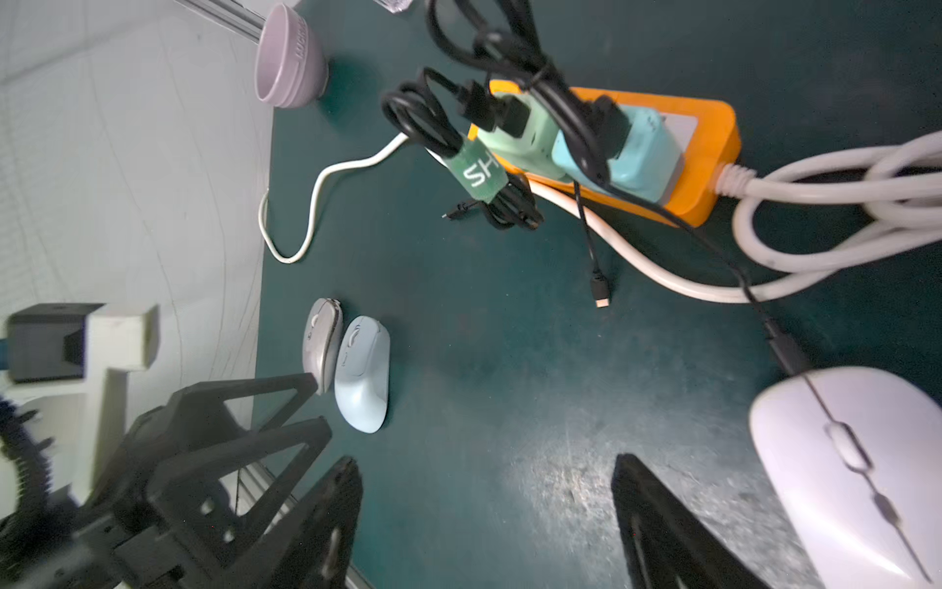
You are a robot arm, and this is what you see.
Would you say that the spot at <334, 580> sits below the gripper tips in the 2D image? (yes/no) Yes.
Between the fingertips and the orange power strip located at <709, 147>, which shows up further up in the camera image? The orange power strip located at <709, 147>.
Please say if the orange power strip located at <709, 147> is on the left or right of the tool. Right.
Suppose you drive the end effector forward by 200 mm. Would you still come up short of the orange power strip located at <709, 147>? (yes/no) No.
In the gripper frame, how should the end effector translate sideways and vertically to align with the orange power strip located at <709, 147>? Right 101 mm, up 74 mm.
